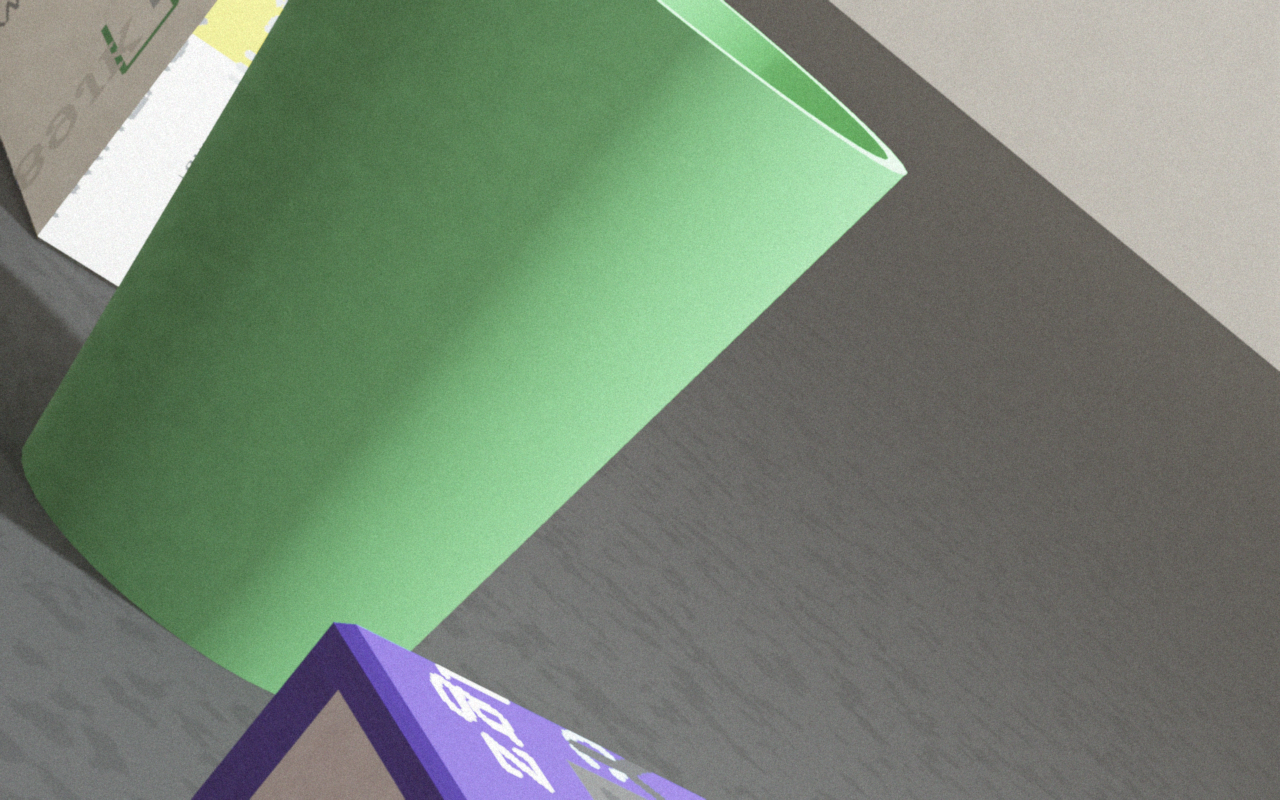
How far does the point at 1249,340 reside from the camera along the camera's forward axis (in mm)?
3105

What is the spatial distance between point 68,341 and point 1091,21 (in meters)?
2.702

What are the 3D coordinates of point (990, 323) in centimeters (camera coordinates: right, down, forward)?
(16.0, -3.5, 152.3)

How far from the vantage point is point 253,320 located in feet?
1.339

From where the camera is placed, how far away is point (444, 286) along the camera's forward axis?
0.401 meters

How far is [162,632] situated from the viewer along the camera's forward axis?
41.5 cm

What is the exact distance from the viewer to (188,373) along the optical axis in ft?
1.353

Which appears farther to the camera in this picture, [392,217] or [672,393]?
[672,393]

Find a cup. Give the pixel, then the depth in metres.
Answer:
(430, 302), 0.402 metres

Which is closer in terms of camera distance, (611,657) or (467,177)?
(467,177)

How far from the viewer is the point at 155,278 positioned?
16.55 inches

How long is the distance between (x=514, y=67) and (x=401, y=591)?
0.234 ft

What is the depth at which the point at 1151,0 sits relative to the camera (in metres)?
3.113

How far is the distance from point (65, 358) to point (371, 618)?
0.086 m

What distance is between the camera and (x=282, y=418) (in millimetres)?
408

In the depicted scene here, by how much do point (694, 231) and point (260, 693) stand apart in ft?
0.266

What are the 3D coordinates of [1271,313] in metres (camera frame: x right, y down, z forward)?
(0.586, -0.080, 3.100)
